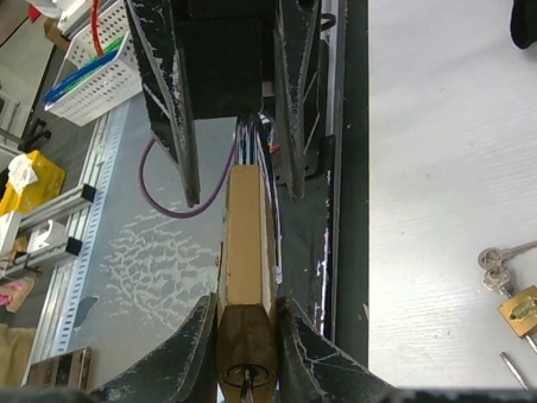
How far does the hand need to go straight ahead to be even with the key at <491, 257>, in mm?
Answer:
140 mm
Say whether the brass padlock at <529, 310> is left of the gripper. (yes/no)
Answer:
no
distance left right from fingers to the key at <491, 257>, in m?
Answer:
right: 0.185 m
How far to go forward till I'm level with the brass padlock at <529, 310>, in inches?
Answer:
3.5 in
